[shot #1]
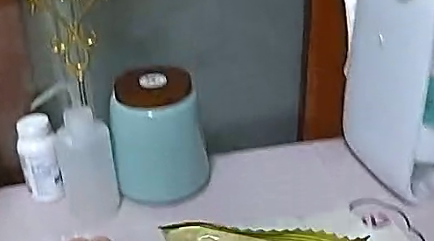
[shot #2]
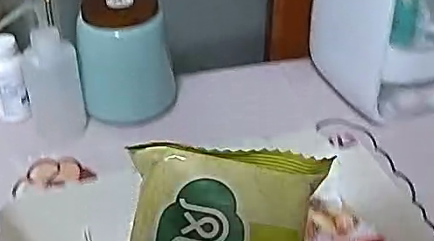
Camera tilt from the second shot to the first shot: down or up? up
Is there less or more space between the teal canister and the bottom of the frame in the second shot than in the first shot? more
